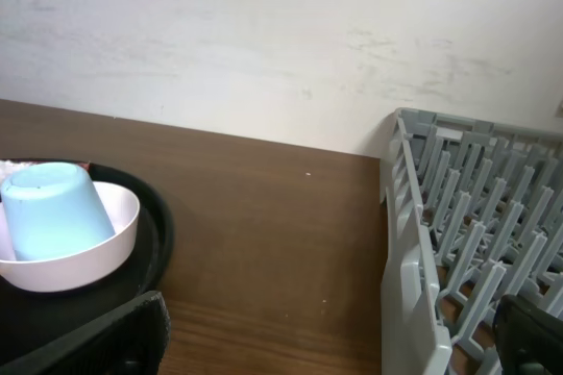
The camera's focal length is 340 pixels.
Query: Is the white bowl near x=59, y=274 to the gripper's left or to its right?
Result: Left for the white bowl near x=59, y=274.
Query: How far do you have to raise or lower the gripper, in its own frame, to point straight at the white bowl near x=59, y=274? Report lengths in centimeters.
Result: The gripper should go 10.0 centimeters down.
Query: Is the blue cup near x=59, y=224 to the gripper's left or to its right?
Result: Left for the blue cup near x=59, y=224.
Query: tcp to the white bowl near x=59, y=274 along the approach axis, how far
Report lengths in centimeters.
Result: 13.6 centimeters forward.
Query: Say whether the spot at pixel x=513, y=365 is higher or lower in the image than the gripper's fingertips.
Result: The spot at pixel x=513, y=365 is lower in the image.
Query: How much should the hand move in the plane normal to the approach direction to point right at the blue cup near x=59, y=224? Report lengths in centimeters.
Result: It's 20.7 centimeters left and 6.3 centimeters down.
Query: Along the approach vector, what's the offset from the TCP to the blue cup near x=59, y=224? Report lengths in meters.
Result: Roughly 0.150 meters ahead of the tips.
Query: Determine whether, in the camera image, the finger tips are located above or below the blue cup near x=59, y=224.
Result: The finger tips appear below the blue cup near x=59, y=224 in the camera image.
